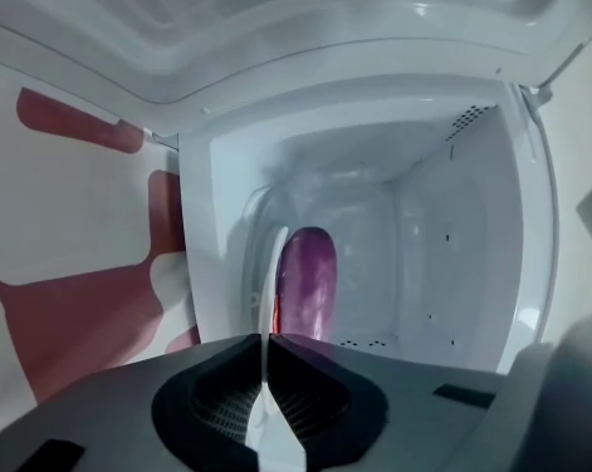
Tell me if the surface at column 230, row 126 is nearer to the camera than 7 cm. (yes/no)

no

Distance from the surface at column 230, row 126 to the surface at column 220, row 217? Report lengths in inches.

The actual distance between the surface at column 220, row 217 and the surface at column 230, row 126 is close to 2.2 in.

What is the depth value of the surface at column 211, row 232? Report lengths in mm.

In this image, the depth of the surface at column 211, row 232 is roughly 110 mm.

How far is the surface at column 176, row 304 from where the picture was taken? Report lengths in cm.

The surface at column 176, row 304 sits 11.9 cm from the camera.

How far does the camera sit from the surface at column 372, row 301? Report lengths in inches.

The surface at column 372, row 301 lies at roughly 12.8 in from the camera.

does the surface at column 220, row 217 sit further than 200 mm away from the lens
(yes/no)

no

